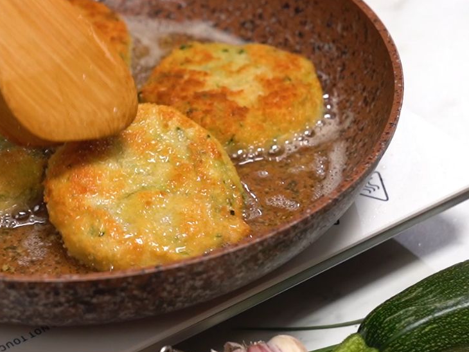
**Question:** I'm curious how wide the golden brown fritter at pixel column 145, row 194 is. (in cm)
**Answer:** 8.9 cm.

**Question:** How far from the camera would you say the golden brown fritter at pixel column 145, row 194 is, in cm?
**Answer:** 57.8 cm.

